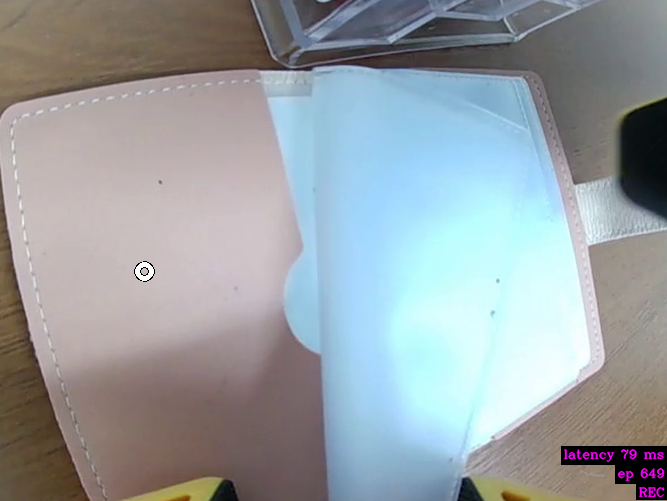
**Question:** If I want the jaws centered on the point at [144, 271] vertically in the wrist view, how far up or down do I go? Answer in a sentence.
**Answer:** The gripper's vertical error to the point at [144, 271], expressed in its own frame, is 4.0 cm up.

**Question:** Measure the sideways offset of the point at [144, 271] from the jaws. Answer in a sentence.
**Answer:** The sideways correction needed to align the end effector with the point at [144, 271] is 4.3 cm left.

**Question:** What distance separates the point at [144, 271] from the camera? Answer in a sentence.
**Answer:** As far as I can tell, the point at [144, 271] is 9.0 cm from the camera.

